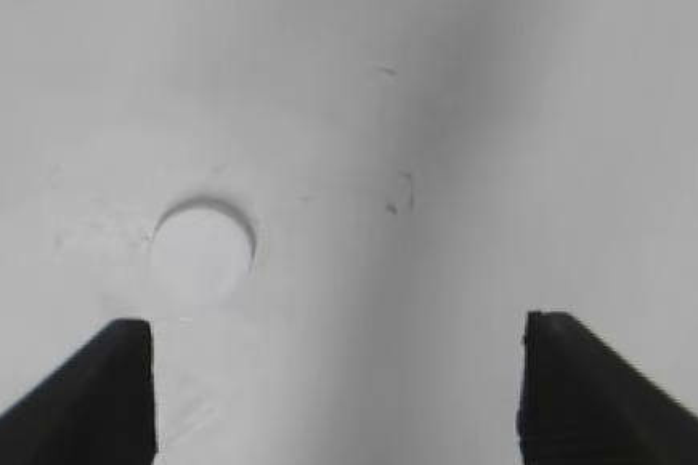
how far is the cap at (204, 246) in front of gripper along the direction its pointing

Approx. 7 inches

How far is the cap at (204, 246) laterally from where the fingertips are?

Left: 2 inches

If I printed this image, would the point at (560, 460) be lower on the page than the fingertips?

Yes

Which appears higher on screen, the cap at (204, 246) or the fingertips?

The cap at (204, 246)

